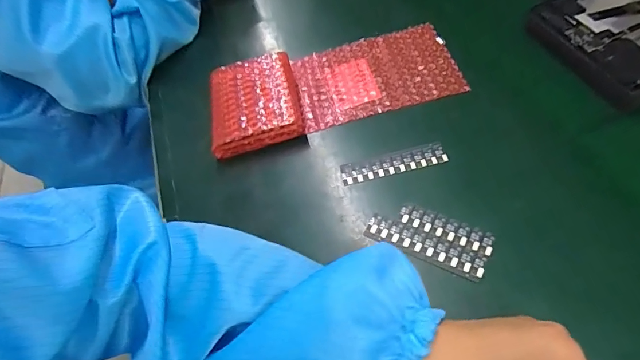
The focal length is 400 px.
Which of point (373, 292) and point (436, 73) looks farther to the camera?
point (436, 73)

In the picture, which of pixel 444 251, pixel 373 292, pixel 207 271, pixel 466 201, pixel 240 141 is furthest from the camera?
pixel 240 141

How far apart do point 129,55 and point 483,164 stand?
430 mm

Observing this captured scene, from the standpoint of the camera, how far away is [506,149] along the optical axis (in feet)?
1.182

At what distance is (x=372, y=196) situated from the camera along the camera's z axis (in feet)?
1.174

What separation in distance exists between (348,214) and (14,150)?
556 mm

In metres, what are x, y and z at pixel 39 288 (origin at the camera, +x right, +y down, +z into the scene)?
(-0.151, 0.059, 0.219)

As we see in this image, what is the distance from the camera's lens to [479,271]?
11.84 inches

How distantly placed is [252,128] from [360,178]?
12.2 cm

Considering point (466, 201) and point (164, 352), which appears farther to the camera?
point (466, 201)

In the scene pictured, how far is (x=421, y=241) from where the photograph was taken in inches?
12.72

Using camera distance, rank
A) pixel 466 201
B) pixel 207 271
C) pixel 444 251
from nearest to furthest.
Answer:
1. pixel 207 271
2. pixel 444 251
3. pixel 466 201

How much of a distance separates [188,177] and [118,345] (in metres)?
0.175

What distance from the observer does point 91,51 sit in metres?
0.466

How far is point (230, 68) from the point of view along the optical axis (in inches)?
18.14

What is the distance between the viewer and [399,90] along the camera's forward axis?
1.384ft

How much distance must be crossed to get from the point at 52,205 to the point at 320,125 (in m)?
0.244

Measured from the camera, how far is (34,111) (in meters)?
0.574

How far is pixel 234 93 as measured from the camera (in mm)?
440

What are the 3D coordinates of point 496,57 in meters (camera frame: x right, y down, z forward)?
(0.186, -0.129, 0.411)

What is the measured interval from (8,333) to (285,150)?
0.270 metres

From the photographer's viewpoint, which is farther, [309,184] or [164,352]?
[309,184]

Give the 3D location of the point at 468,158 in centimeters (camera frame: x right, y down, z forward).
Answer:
(13.8, -2.0, 36.3)
